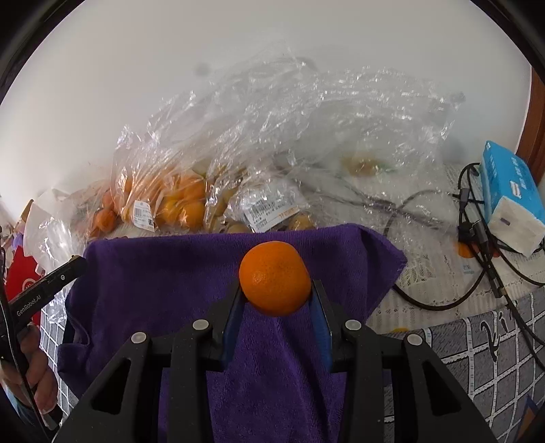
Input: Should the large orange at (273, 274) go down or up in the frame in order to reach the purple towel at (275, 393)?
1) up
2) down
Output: 2
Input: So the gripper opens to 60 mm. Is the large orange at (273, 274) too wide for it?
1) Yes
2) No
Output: 2
